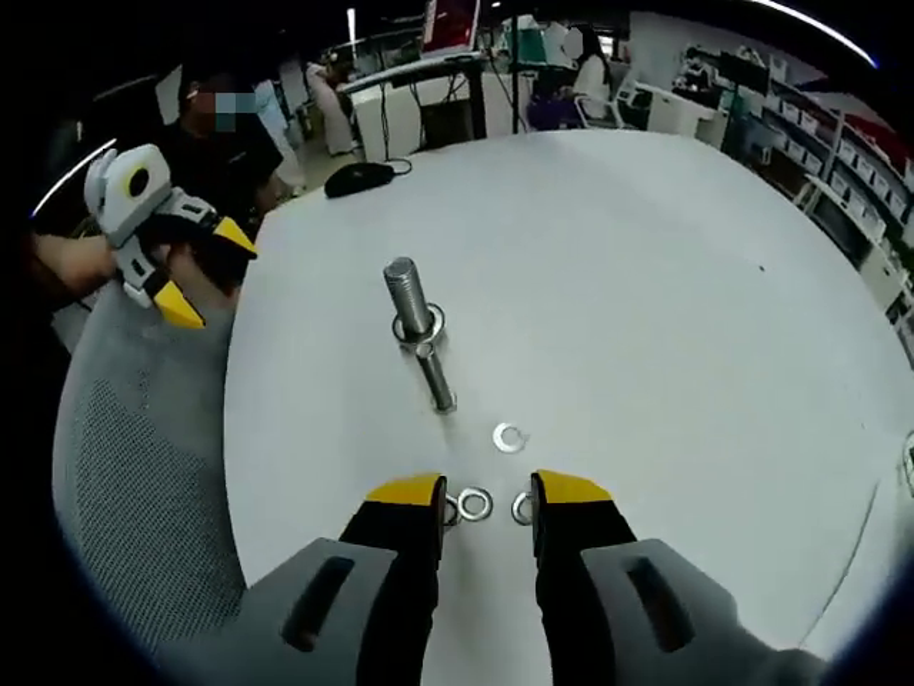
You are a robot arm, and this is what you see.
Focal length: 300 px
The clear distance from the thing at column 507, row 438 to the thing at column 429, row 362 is 2.6 centimetres.
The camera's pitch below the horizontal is 54°.
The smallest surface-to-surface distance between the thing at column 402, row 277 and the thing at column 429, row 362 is 4.3 centimetres.
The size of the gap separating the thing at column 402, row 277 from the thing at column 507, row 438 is 7.4 centimetres.
